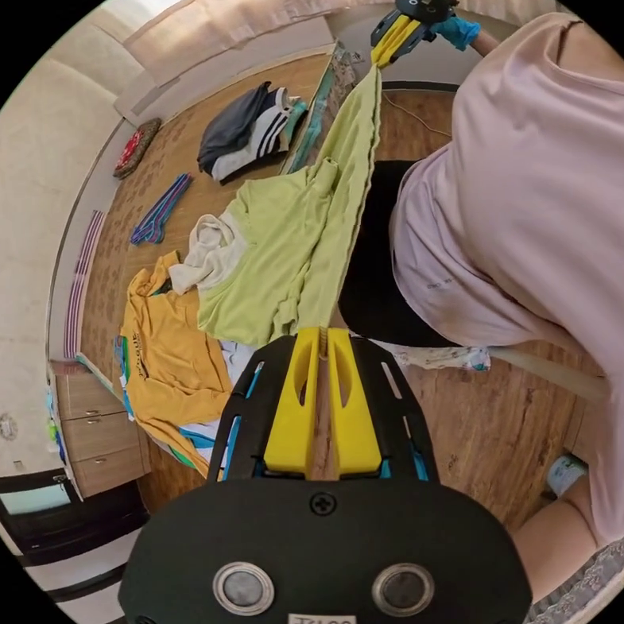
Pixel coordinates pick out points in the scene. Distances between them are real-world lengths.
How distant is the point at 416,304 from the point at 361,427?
1.230 ft

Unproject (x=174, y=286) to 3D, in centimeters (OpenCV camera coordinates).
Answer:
(-51.5, -10.2, 75.4)

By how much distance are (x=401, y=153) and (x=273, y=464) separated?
1.603 m

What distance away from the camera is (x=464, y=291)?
0.284m

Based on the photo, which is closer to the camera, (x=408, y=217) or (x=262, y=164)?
(x=408, y=217)

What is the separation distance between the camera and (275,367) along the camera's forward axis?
94 millimetres

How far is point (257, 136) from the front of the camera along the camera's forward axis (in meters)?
0.632

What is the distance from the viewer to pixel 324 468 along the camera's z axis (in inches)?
45.22

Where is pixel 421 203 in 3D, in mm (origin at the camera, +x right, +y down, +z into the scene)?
(179, -185, 324)

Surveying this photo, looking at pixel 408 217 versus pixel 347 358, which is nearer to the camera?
pixel 347 358

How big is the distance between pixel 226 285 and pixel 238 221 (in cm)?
23.4

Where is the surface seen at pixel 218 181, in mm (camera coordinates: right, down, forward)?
(-423, -584, 871)

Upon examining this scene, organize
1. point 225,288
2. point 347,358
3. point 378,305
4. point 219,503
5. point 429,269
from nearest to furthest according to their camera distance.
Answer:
point 219,503
point 347,358
point 429,269
point 378,305
point 225,288

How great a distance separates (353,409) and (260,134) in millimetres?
875

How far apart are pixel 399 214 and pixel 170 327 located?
0.814 m

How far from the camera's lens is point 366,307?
1.509ft

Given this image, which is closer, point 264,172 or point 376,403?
point 376,403

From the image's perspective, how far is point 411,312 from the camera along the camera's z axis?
41.6 centimetres

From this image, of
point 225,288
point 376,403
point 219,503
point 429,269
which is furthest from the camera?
point 225,288

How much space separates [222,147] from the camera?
67.2 centimetres

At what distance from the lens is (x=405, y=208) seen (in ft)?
1.217

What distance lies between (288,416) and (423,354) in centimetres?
52.7

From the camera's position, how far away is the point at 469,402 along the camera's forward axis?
87.8cm
